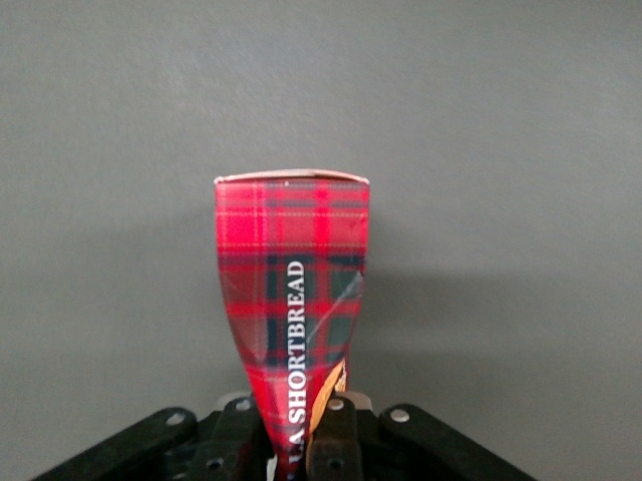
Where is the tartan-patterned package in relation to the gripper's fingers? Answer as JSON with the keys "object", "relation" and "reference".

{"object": "tartan-patterned package", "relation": "between", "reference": "gripper fingers"}

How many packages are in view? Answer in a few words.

One package

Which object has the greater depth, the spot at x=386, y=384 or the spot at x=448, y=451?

spot at x=386, y=384

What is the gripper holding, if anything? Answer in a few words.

A red tartan shortbread box

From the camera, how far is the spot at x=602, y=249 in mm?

239

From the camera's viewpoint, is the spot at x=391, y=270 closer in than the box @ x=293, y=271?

no

